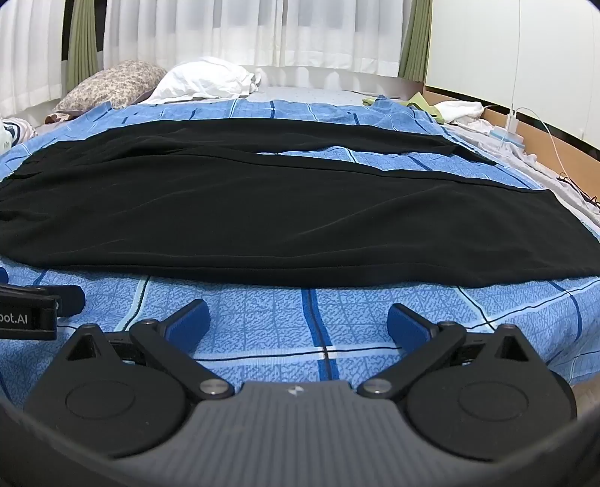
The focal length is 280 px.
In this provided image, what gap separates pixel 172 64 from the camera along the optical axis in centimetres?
138.1

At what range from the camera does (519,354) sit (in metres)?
0.059

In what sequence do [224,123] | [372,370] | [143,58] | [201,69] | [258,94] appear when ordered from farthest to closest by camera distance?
[143,58], [258,94], [201,69], [224,123], [372,370]

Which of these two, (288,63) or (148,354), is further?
(288,63)

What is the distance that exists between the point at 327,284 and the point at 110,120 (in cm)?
75.7

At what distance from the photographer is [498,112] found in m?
0.837

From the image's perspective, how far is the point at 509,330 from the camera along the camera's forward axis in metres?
0.069

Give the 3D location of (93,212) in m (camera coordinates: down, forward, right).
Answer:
(-0.024, 0.215, -0.195)

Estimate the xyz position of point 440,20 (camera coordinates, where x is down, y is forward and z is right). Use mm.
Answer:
(-1210, 1048, 792)

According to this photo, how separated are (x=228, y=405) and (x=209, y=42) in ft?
6.048

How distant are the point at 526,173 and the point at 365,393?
2.074 feet

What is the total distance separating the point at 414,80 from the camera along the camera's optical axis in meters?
1.448

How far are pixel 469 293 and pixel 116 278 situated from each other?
0.239 meters

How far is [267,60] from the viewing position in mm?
1437

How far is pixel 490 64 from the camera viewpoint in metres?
0.790

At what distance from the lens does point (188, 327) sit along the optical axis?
0.330ft

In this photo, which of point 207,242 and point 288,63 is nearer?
point 207,242

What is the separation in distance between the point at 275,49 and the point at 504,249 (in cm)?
167.0

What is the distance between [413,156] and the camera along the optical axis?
1.354ft

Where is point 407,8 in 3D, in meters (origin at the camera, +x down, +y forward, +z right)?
(-1.448, 1.221, 0.691)

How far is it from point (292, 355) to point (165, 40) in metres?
1.907

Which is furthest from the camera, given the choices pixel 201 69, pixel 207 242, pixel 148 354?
pixel 201 69

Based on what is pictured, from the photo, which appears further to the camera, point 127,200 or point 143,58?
point 143,58
